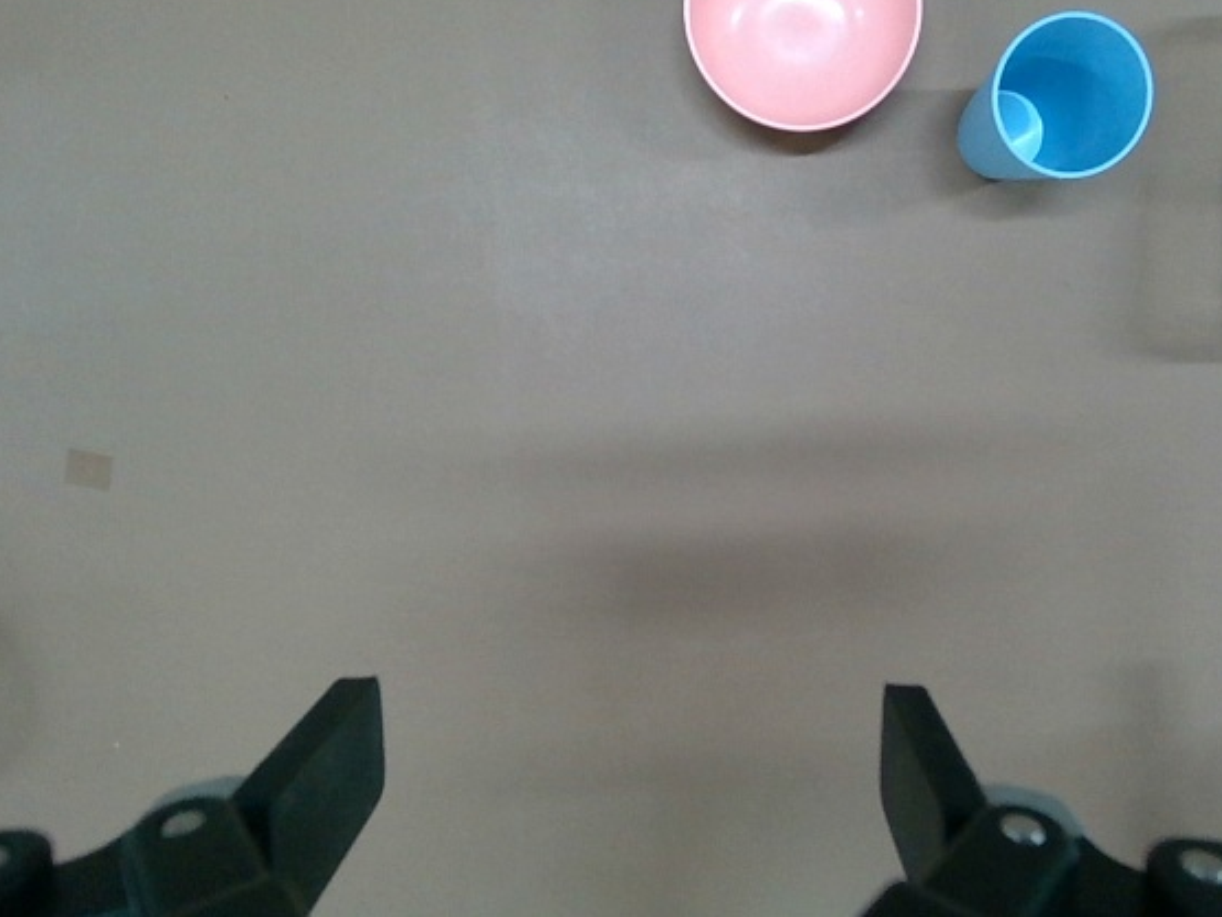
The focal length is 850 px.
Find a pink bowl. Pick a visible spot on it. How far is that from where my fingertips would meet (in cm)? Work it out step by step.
Where the fingertips would meet: at (639, 702), depth ≈ 16.4 cm
Pink bowl: at (801, 9), depth ≈ 51.9 cm
Forward = object depth - fingertip depth = 51.9 - 16.4 = 35.5 cm
Right of the fingertips ≈ 7.5 cm
Down from the fingertips ≈ -29.4 cm
Distance = √(forward² + right² + down²) = √(35.5² + 7.5² + (-29.4)²) = 46.7 cm
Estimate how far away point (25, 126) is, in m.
0.54
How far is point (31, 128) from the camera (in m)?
0.54
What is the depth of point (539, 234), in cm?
54.6
